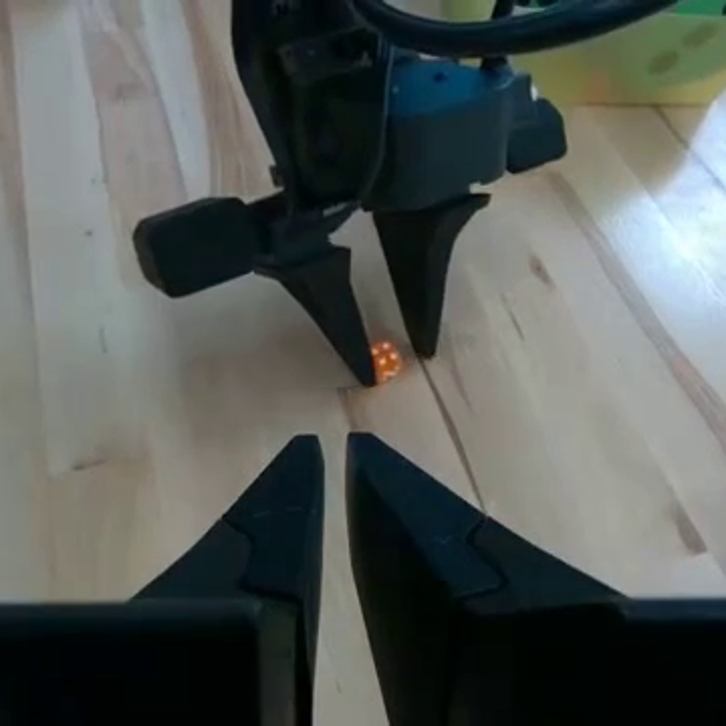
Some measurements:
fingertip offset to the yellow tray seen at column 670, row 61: Right 22.1 cm, up 8.6 cm, forward 33.2 cm.
